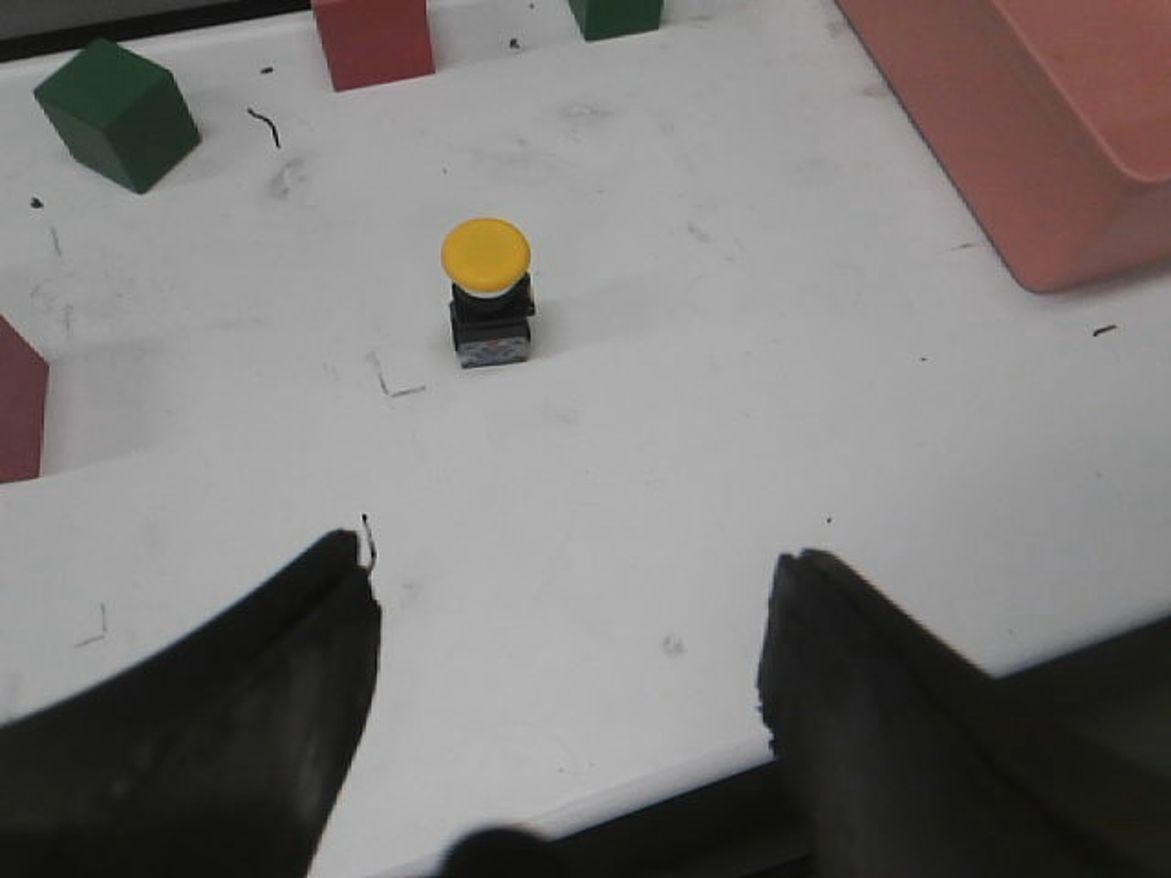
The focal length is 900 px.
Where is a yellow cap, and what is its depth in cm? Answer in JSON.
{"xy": [485, 251], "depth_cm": 38.2}
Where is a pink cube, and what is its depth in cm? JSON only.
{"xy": [376, 41], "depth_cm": 49.6}
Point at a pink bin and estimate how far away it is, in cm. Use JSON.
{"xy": [1038, 99], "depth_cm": 42.8}
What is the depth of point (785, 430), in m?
0.433
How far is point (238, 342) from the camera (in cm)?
43.9
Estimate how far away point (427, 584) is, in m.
0.387
